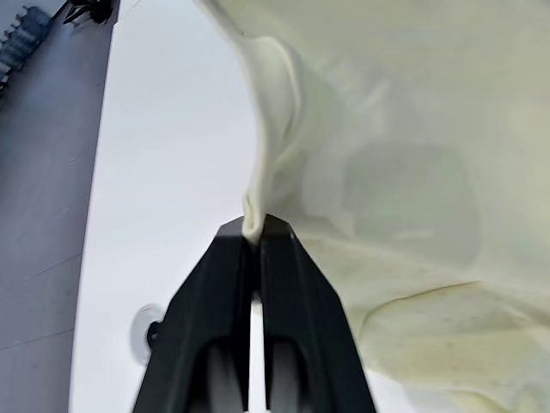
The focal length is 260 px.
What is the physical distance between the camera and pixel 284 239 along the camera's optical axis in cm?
7.1

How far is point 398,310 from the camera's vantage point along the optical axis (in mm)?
153

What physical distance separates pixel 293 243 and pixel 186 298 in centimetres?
3.0

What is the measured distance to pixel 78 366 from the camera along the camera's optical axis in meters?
0.332

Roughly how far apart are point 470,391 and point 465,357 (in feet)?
0.054

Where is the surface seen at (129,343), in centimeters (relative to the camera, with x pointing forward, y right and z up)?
(29.7, -16.5, -14.1)

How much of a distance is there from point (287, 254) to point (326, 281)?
12mm

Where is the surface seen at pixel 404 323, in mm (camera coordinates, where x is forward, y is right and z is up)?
(152, 76, -60)

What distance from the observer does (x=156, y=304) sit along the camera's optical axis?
29.6cm

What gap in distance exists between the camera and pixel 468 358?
14.0cm

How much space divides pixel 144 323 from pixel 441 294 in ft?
0.957

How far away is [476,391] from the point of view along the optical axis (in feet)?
0.443

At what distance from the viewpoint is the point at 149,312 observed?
29.8 centimetres

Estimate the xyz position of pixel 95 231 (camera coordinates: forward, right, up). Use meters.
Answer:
(0.412, -0.282, -0.019)

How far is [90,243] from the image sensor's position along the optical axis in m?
0.409

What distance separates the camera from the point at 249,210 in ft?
0.273
